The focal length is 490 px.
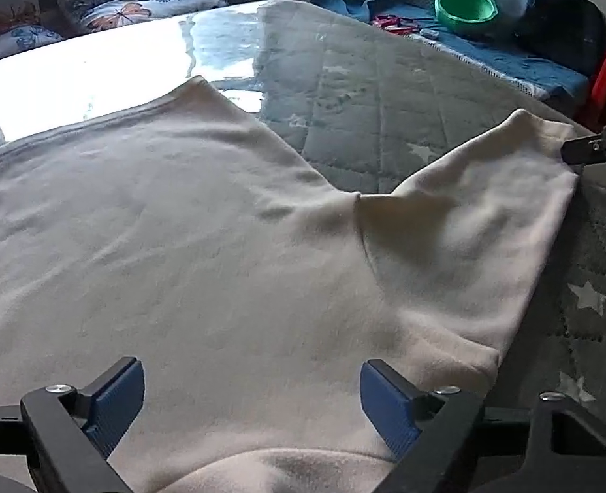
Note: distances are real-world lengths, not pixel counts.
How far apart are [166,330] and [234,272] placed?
0.147 ft

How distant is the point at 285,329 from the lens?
0.652ft

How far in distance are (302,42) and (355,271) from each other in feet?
1.25

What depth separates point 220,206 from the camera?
261 millimetres

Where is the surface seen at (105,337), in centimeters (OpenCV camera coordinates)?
(-8.2, 3.8, 18.8)

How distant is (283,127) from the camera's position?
0.35 meters

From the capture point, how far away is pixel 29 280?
21.0 centimetres

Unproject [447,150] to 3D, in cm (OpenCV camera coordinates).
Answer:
(10.8, -7.1, 34.6)

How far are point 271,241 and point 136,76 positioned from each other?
278mm

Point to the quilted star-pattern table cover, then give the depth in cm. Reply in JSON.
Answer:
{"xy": [381, 104], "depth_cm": 40.0}

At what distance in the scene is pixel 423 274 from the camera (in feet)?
0.76

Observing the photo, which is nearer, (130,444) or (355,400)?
(130,444)

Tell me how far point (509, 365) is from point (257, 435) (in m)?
0.12

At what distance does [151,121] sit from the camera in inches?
13.16

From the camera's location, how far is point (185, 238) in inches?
9.41

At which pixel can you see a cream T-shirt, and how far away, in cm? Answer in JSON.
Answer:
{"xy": [133, 248], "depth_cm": 23.2}

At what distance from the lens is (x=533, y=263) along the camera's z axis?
9.59 inches

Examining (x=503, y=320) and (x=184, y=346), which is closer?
(x=184, y=346)

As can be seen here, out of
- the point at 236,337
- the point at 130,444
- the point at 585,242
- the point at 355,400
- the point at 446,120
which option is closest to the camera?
the point at 130,444
